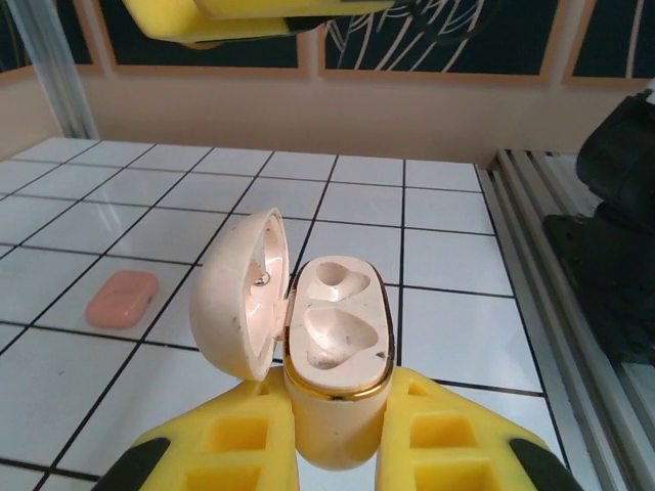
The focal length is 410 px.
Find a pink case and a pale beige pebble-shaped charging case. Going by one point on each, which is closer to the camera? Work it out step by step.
Pink case: at (119, 304), depth ≈ 32.4 cm
Pale beige pebble-shaped charging case: at (333, 321), depth ≈ 8.9 cm
Depths: 8.9 < 32.4
Closer to the camera: pale beige pebble-shaped charging case
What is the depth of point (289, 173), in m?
0.565
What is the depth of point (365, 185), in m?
0.534
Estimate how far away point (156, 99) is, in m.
0.686
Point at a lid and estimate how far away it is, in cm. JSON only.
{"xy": [237, 309], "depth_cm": 7.0}
